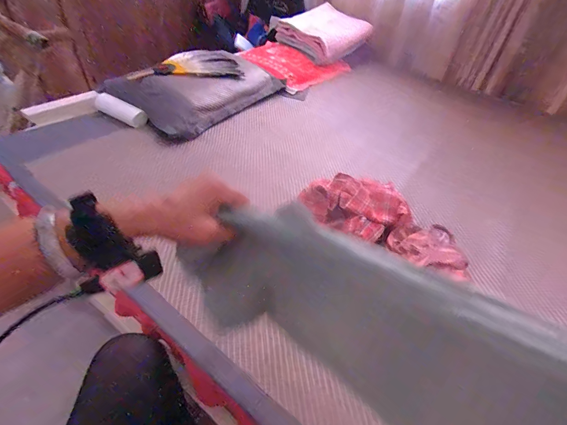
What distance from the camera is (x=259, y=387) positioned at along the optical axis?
18.13 inches

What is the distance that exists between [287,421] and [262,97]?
1101 mm

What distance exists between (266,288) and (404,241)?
1.305 ft

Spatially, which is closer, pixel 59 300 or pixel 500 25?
pixel 59 300

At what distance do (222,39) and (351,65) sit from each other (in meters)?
1.315

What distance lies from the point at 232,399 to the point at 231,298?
16.4 centimetres

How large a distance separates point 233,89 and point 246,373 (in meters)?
1.012

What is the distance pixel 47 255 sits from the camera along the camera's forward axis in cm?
26.5

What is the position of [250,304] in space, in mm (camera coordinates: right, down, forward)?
(-48, 134, 436)

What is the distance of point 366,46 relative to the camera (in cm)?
181.4

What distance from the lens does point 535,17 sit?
1353 mm

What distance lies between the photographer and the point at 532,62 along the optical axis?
1.424 m

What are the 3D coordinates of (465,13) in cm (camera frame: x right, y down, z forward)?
(90.7, -99.3, 149.5)

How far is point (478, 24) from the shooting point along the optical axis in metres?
1.471

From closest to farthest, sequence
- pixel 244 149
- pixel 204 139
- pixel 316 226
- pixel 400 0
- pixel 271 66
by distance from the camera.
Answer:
pixel 316 226, pixel 204 139, pixel 244 149, pixel 271 66, pixel 400 0

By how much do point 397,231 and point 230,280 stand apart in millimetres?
462

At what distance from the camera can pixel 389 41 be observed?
177.5cm

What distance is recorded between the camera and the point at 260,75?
1254 millimetres

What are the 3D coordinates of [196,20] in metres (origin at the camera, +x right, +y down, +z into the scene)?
(-0.680, -1.510, 2.353)

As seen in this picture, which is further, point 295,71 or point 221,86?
point 295,71

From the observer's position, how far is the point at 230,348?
0.448 m

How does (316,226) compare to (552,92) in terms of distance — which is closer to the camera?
(316,226)

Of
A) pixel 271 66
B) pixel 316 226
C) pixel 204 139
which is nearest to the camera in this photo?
pixel 316 226
